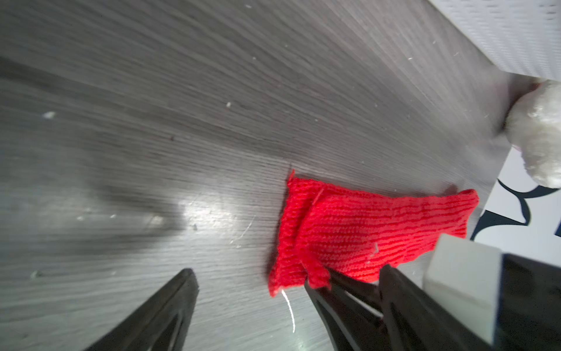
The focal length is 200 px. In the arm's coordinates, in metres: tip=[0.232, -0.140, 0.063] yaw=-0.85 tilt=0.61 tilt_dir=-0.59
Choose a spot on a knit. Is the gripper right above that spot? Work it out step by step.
Knit: pixel (353, 232)
Where the gripper would land: (242, 227)
Gap right in the picture ≈ 0.095 m
Gap up in the picture ≈ -0.029 m
Picture right, in the arm's axes = (cos(yaw), sin(yaw)) = (cos(-0.85), sin(-0.85)) = (0.660, -0.751)
Picture up, in the arm's axes = (-sin(yaw), cos(yaw)) = (0.751, 0.660)
Move = gap right * picture right + gap up * picture up = 0.095 * (0.660, -0.751) + (-0.029) * (0.751, 0.660) = (0.041, -0.090) m
Goal = tip + move = (0.232, -0.140) + (0.041, -0.090) = (0.273, -0.230) m
Distance to move = sqrt(0.041^2 + (-0.090)^2) = 0.099 m
Lined up (within 0.02 m)? 0.099 >= 0.02, so no
